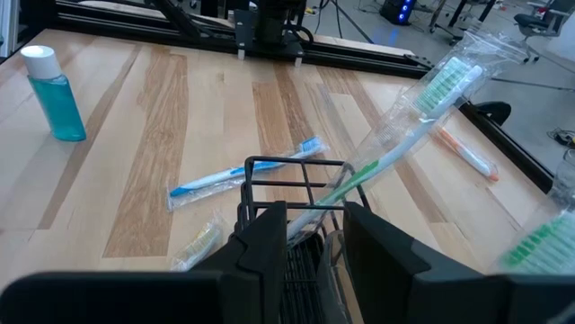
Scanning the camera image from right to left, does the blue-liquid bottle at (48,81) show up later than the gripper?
yes
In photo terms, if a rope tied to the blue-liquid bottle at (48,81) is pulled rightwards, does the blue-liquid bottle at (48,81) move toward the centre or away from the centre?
toward the centre
